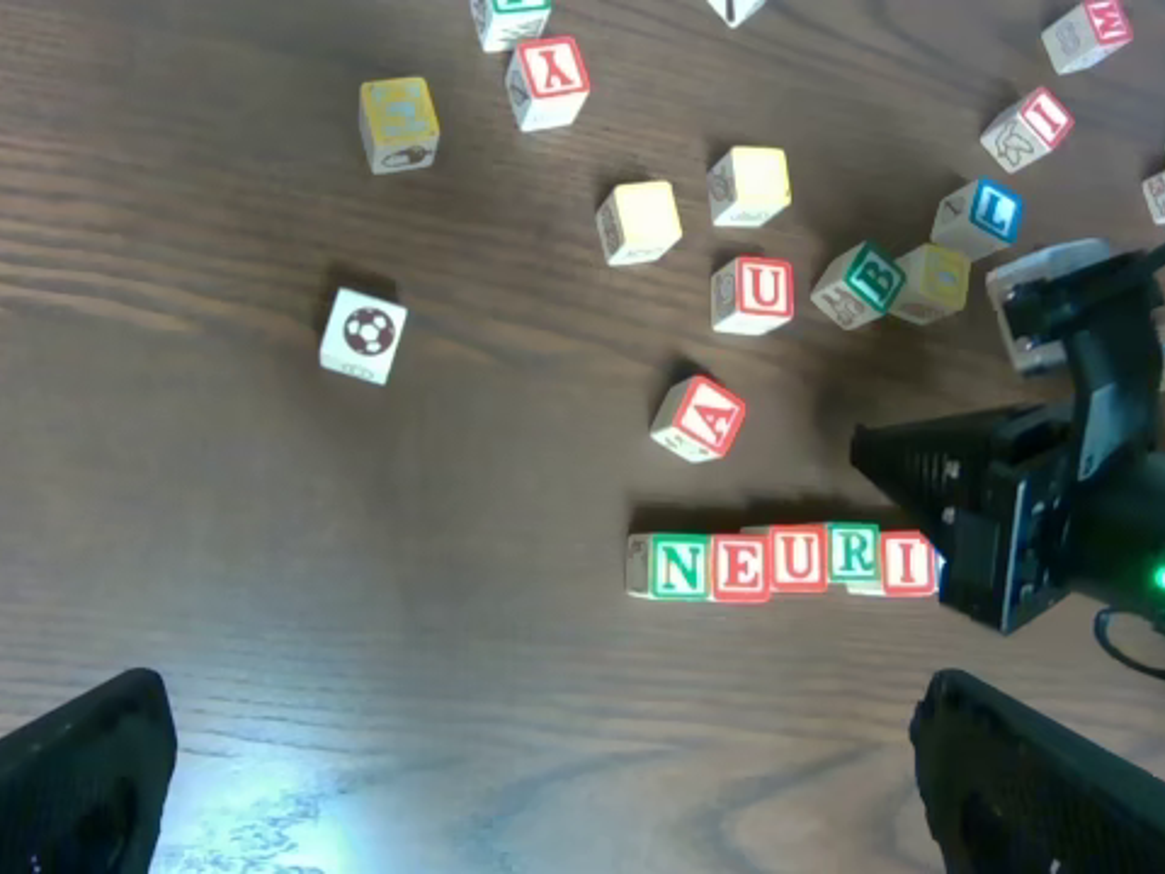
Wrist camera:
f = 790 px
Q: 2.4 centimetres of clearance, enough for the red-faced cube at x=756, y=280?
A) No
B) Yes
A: A)
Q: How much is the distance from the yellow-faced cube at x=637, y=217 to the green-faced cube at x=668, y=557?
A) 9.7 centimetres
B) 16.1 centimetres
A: B)
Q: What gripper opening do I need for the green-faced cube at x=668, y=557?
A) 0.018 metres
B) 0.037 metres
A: B)
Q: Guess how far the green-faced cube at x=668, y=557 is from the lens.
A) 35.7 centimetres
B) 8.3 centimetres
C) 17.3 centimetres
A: A)
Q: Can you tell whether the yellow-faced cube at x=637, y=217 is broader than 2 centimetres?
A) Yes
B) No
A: A)
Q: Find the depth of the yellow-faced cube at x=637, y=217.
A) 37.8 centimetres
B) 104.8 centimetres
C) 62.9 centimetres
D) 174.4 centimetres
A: A)
